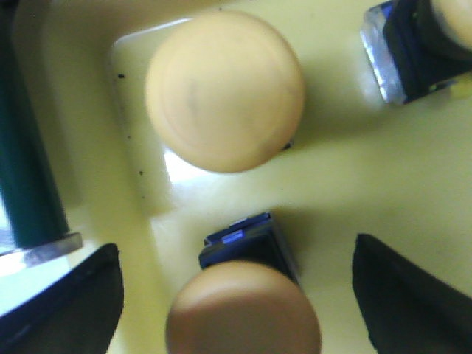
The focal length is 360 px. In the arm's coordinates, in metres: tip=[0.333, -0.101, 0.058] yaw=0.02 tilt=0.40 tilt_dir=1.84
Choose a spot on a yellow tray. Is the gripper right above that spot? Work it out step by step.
Yellow tray: at (354, 184)
Spot straight below the gripper: (242, 268)
Gap right in the image ≈ 0.045 m
Gap up in the image ≈ 0.025 m
Image right, in the arm's axes = (cos(yaw), sin(yaw)) = (cos(0.02), sin(0.02)) = (1.000, 0.020)
Image up, in the arm's axes = (-sin(yaw), cos(yaw)) = (-0.020, 1.000)
Move = gap right · image right + gap up · image up = 0.045 · (1.000, 0.020) + 0.025 · (-0.020, 1.000) = (0.044, 0.026) m
Goal = tip + move = (0.333, -0.101) + (0.044, 0.026) = (0.377, -0.075) m
Distance to move = √(0.044² + 0.026²) = 0.051 m
Lined up (within 0.02 m)? 0.051 ≥ 0.02, so no
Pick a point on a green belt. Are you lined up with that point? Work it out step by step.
Green belt: at (26, 169)
Spot straight below the gripper: (242, 268)
Gap right in the image ≈ -0.059 m
Gap up in the image ≈ 0.033 m
Image right, in the arm's axes = (cos(yaw), sin(yaw)) = (cos(0.02), sin(0.02)) = (1.000, 0.020)
Image up, in the arm's axes = (-sin(yaw), cos(yaw)) = (-0.020, 1.000)
Move = gap right · image right + gap up · image up = -0.059 · (1.000, 0.020) + 0.033 · (-0.020, 1.000) = (-0.060, 0.032) m
Goal = tip + move = (0.333, -0.101) + (-0.060, 0.032) = (0.273, -0.069) m
Distance to move = √((-0.060)² + 0.032²) = 0.068 m
Lined up (within 0.02 m)? 0.068 ≥ 0.02, so no
